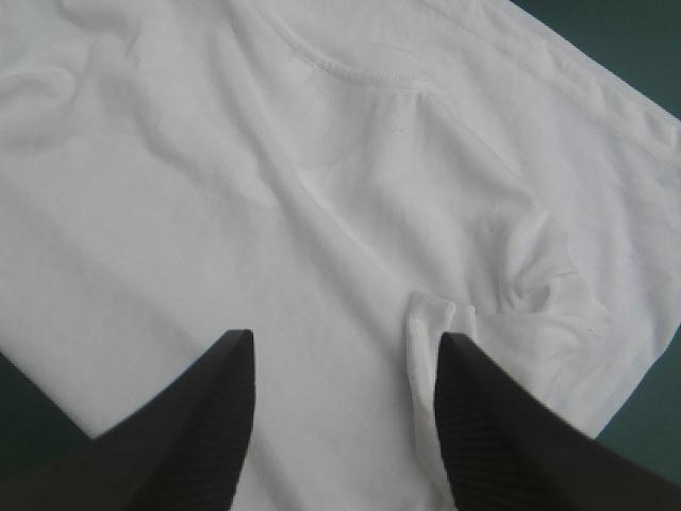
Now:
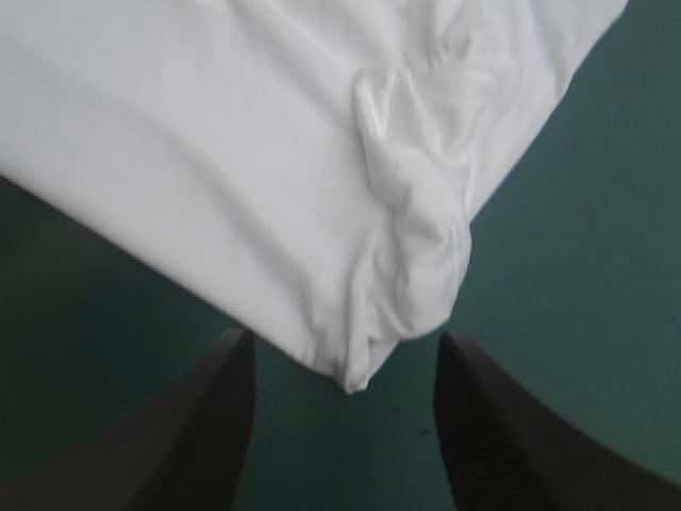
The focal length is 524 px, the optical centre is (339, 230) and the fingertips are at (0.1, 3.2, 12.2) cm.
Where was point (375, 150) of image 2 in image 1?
[425, 421]
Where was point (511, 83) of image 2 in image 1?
[598, 342]
